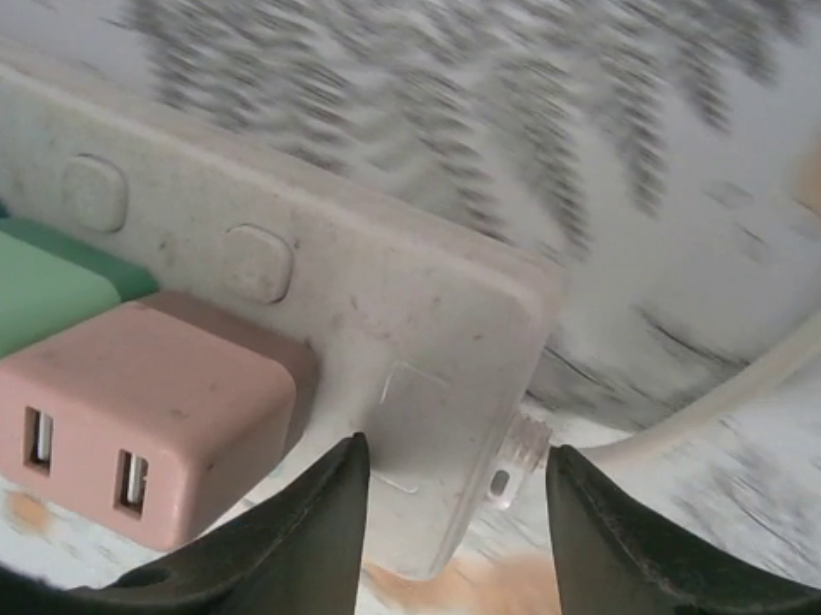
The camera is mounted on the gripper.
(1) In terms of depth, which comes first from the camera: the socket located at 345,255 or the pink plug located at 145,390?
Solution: The pink plug
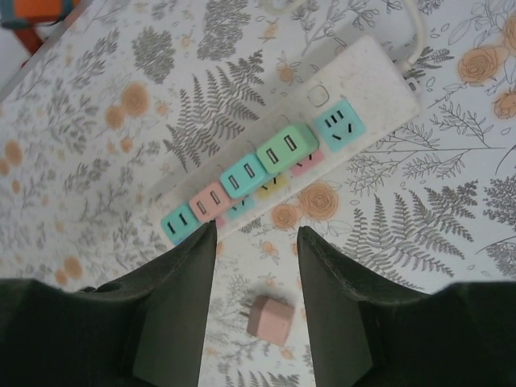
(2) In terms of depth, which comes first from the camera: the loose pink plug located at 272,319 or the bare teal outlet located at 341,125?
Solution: The bare teal outlet
